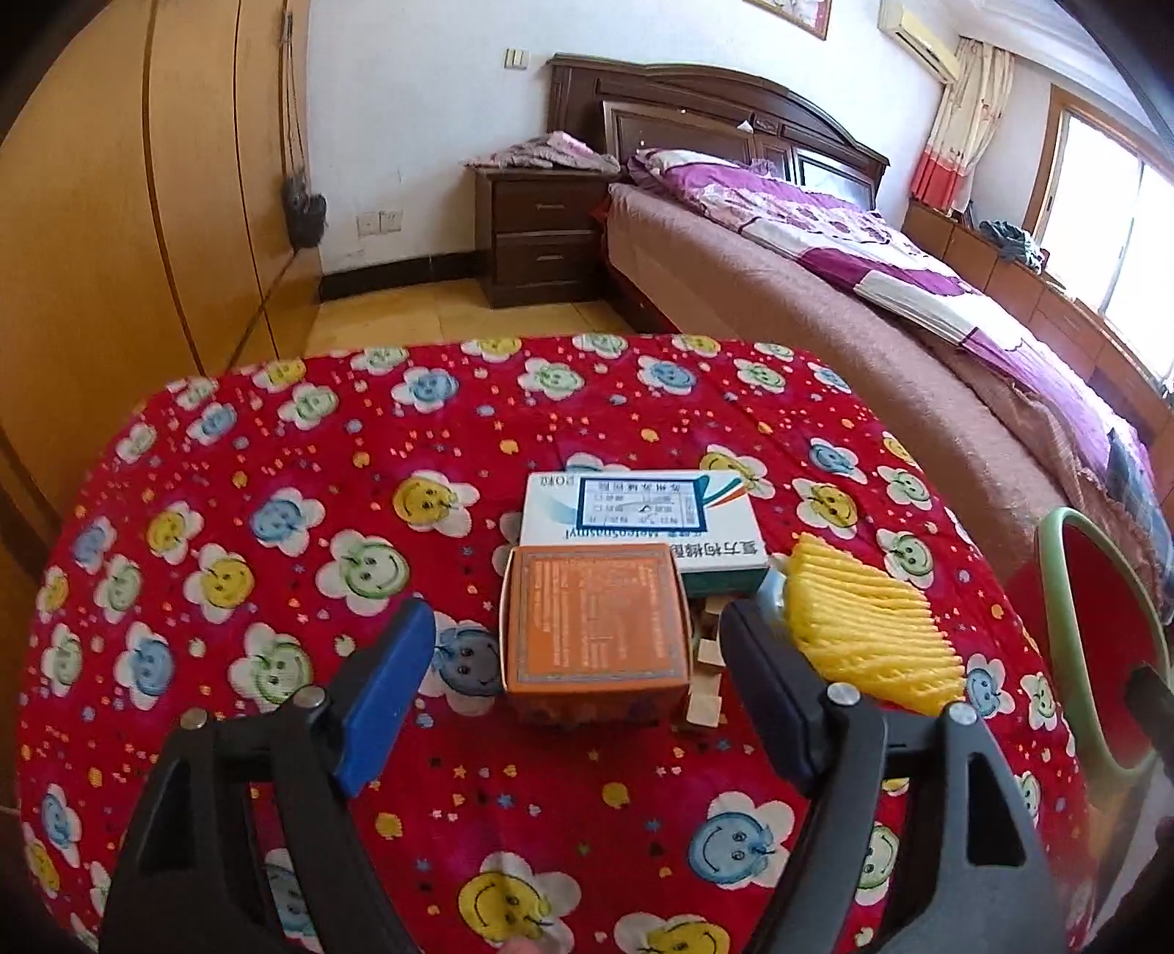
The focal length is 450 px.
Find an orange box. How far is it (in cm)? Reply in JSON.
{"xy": [593, 621], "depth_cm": 11.4}
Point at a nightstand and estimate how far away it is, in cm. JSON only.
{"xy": [536, 227], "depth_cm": 133.8}
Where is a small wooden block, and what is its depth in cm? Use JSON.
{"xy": [706, 647], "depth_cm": 14.7}
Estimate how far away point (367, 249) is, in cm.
144.3
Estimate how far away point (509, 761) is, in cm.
12.2
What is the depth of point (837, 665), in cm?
11.1
